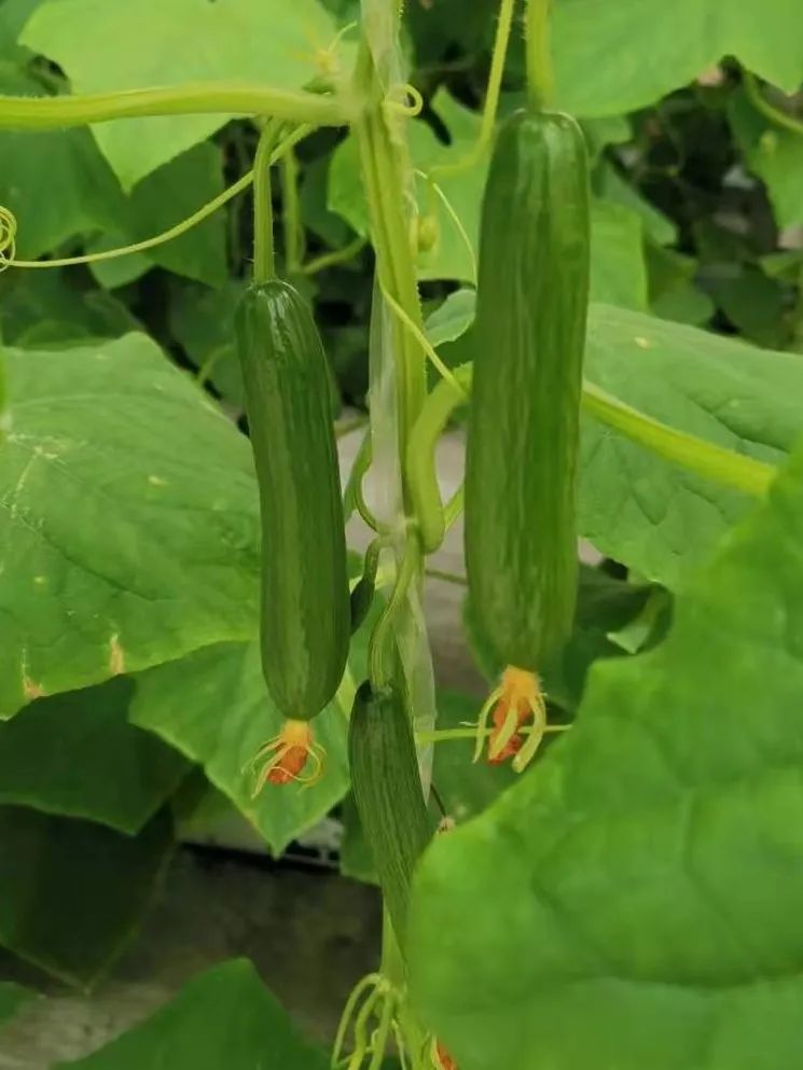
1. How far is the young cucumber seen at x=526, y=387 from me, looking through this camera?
Approximately 56.5 centimeters.
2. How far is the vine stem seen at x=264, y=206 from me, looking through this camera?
Approximately 62.5 centimeters.
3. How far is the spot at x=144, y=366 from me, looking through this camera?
Approximately 95.0 centimeters.
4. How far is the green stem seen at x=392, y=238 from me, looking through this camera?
Approximately 63.5 centimeters.
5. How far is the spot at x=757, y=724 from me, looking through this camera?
Approximately 49.5 centimeters.
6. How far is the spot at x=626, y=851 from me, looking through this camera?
Approximately 50.0 centimeters.
